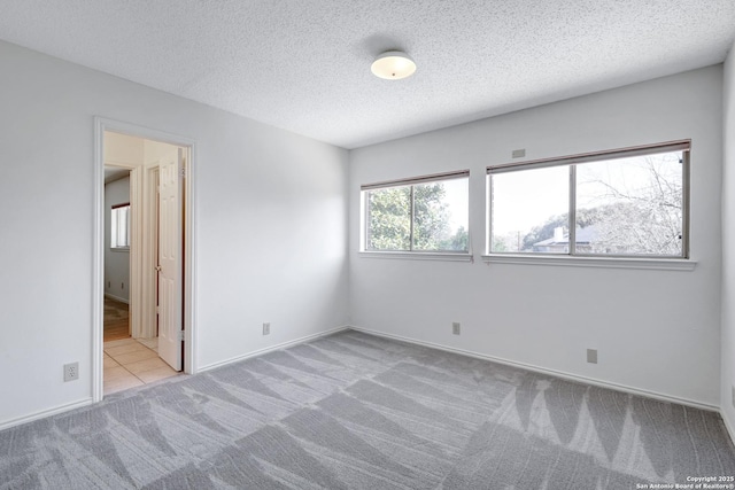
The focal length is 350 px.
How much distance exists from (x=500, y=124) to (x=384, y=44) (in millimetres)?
1729

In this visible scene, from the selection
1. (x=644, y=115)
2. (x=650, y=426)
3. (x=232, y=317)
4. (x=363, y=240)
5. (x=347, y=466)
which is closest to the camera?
(x=347, y=466)

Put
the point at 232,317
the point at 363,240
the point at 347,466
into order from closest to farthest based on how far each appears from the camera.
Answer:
the point at 347,466
the point at 232,317
the point at 363,240

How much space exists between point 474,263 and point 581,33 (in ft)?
7.03

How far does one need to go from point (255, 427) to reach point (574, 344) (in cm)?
267

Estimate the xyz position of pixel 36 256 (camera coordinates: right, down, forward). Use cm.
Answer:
(-223, 8, 238)

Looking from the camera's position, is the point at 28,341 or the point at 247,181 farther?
the point at 247,181

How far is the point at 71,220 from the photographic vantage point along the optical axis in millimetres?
2529

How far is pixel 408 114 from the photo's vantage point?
3.51 metres

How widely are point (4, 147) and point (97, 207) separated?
23.3 inches

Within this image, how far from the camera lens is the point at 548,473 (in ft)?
6.15

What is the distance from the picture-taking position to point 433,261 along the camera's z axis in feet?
13.2

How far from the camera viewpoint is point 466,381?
3062 millimetres

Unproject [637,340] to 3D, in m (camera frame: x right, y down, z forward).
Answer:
(2.14, 0.75, 2.80)

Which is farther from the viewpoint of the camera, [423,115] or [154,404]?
[423,115]

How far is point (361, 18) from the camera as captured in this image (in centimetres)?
203

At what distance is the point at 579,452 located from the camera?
80.4 inches

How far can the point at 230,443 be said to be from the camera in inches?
83.7

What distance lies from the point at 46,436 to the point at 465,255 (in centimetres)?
357

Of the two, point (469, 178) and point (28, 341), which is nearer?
point (28, 341)

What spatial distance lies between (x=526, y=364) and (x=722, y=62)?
8.98ft

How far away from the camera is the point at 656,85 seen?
2723 mm

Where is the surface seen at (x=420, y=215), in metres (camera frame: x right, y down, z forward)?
(0.65, -0.36, 4.28)
